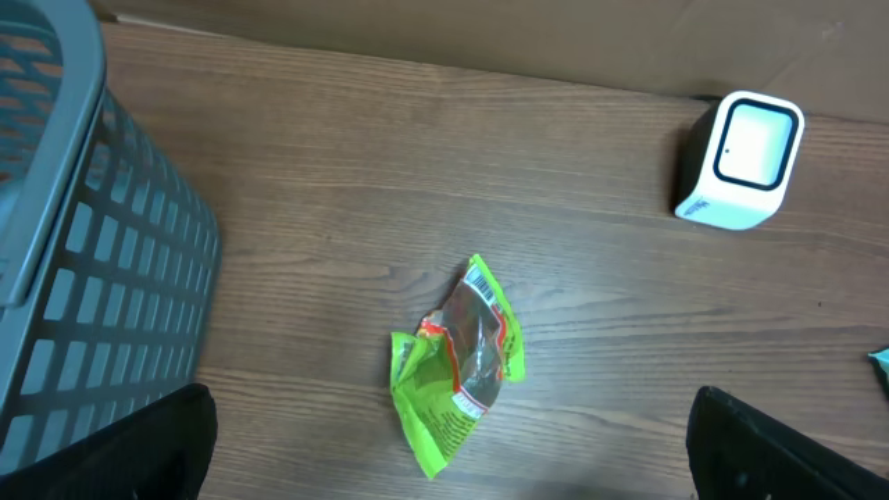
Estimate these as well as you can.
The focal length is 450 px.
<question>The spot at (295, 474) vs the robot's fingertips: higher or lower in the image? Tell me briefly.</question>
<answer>The spot at (295, 474) is lower in the image.</answer>
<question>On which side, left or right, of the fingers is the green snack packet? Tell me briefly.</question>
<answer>Right!</answer>
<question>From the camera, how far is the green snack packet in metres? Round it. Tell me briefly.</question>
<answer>About 0.40 m.</answer>
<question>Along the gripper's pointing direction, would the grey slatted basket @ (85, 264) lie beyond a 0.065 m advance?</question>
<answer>yes</answer>
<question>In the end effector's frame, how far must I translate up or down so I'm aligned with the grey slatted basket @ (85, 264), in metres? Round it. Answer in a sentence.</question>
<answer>Go 0.05 m down.</answer>
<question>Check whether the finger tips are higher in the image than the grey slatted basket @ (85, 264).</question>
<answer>No.</answer>
